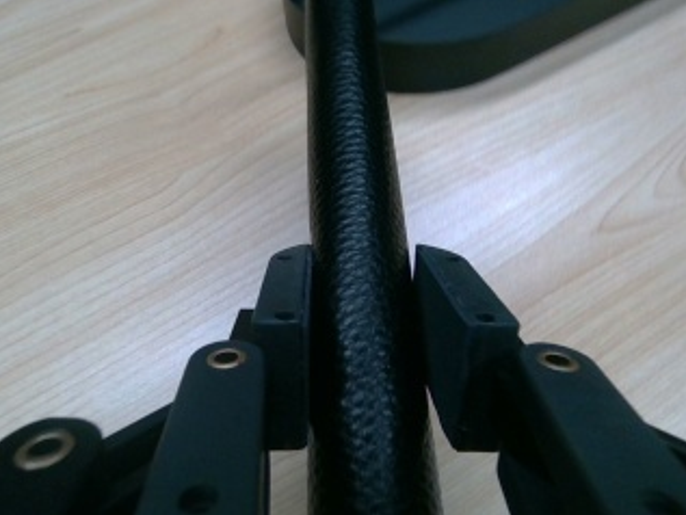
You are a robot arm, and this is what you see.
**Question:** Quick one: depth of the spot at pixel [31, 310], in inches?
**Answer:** 7.4 in

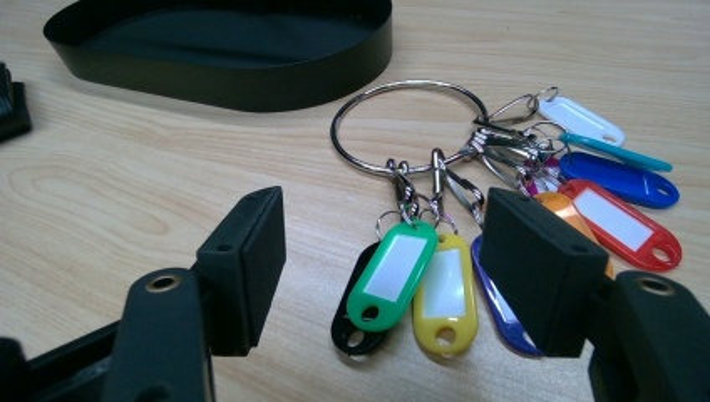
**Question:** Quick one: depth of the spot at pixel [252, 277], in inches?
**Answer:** 2.9 in

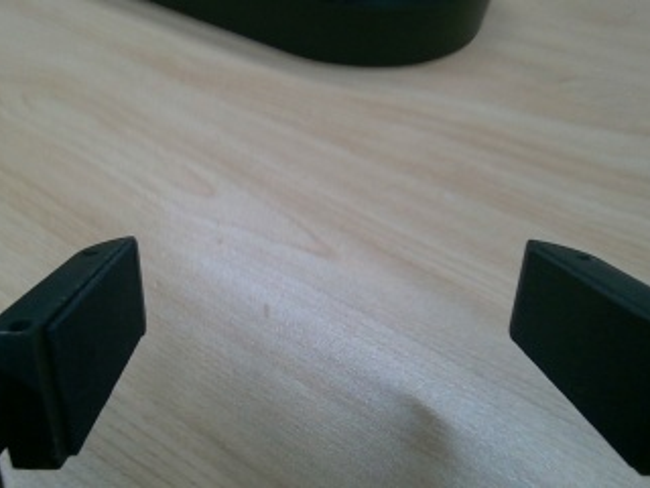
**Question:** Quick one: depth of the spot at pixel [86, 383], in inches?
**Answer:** 2.7 in

